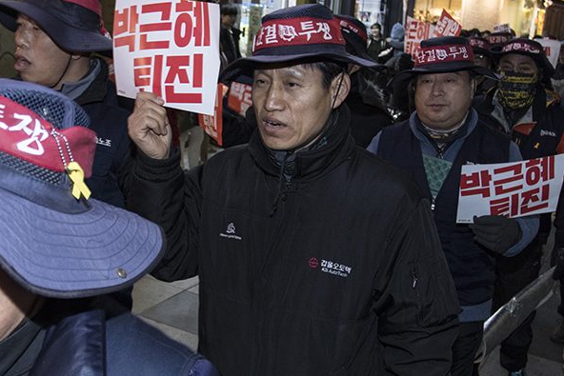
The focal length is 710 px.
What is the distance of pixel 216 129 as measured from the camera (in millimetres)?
4733

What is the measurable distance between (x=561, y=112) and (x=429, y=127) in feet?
6.12

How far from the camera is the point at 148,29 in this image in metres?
3.13

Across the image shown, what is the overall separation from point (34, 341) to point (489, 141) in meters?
2.95

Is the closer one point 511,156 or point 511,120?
point 511,156

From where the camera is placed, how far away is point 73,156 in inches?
52.2

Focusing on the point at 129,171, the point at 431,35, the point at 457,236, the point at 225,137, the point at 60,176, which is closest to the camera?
the point at 60,176

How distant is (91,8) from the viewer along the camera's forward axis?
3.90 m

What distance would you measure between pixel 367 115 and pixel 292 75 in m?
2.49

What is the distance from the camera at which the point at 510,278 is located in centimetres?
499

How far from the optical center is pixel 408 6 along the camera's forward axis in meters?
27.3

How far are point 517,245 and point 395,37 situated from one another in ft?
40.1

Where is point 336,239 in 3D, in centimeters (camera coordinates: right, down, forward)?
(18, 17, 241)

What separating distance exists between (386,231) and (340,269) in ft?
0.66

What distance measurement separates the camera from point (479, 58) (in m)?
8.28

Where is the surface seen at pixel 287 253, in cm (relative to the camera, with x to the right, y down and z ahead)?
(2, 22, 243)

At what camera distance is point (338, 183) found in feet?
8.14

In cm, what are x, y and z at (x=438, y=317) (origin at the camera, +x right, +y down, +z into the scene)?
(52, 43, 241)

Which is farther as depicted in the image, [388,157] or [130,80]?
[388,157]

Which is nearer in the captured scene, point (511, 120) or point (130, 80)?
point (130, 80)

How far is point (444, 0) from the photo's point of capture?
118ft

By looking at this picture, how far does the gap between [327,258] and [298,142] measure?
443 millimetres

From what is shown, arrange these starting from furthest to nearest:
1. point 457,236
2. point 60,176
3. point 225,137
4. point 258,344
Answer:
point 225,137 > point 457,236 > point 258,344 > point 60,176
